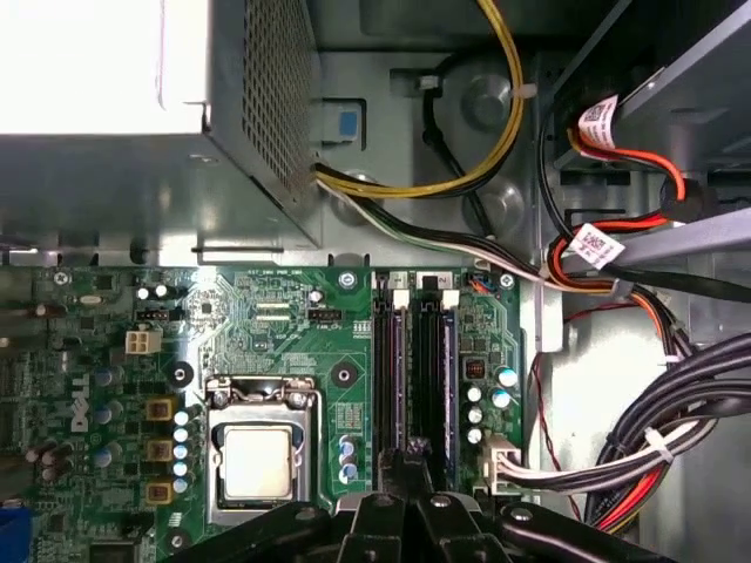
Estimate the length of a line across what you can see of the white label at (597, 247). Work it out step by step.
Physical span ≈ 1.3 cm
Edges: (577, 233), (612, 258)
Span in pixels = √((612 − 577)² + (258 − 233)²) = 43 px
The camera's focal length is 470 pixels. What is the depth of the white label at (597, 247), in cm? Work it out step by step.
Distance = focal length × physical span ÷ span in pixels = 470 × 1.3 ÷ 43 = 14.2 cm
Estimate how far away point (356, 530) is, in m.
0.09
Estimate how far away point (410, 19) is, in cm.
20.1
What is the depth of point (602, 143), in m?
0.16
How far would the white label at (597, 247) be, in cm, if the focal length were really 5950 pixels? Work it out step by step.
Distance = focal length × physical span ÷ span in pixels = 5950 × 1.3 ÷ 43 = 179.9 cm
